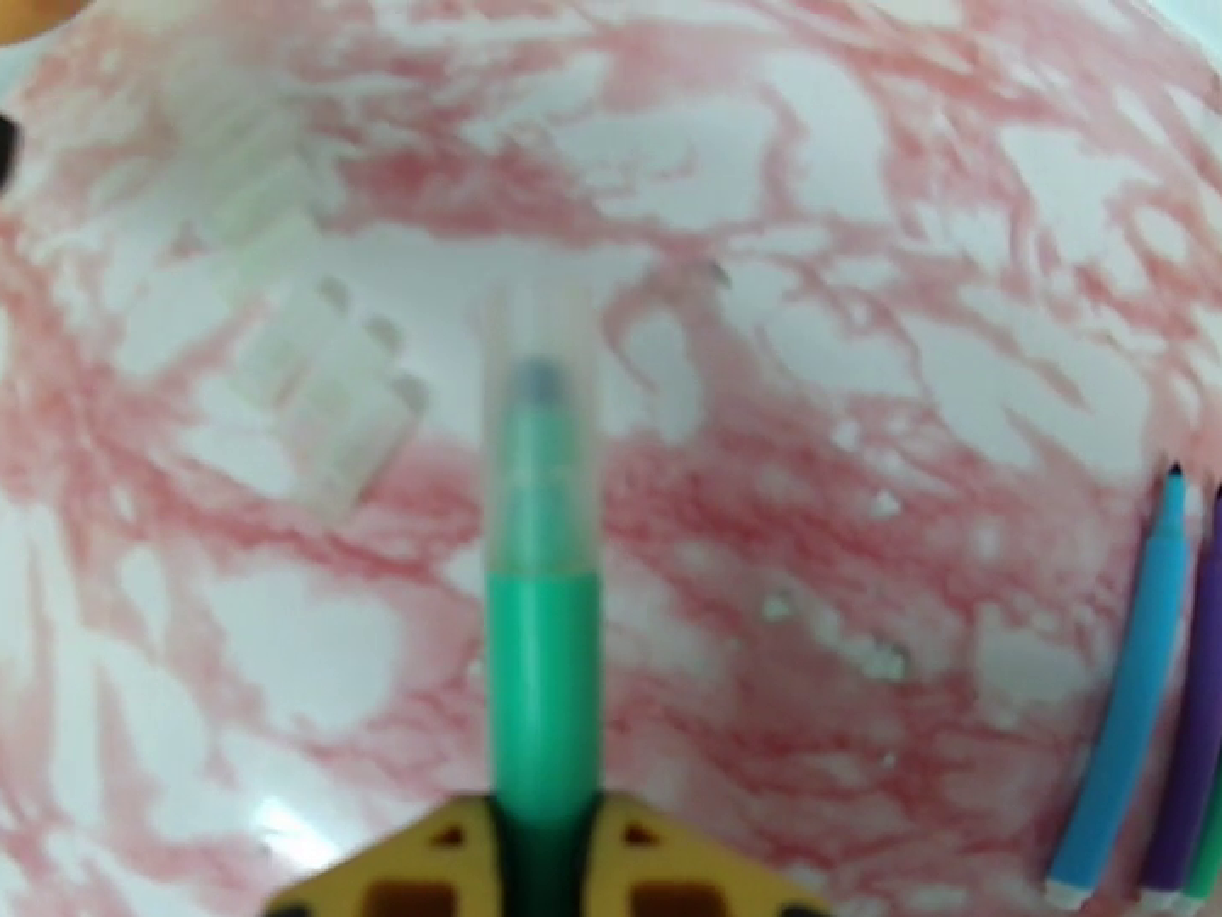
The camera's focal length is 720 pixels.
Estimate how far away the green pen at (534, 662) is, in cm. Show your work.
True size ~ 1.3 cm
Opposite edges: (488, 663), (600, 661)
Apparent size = sqrt((600 - 488)**2 + (663 - 661)**2) = 112 px
Distance from the camera = focal length * true size / apparent size = 720 * 1.3 / 112 = 8.4 cm
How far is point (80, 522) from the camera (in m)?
0.187
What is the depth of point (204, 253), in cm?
20.7
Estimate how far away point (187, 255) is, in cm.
20.8
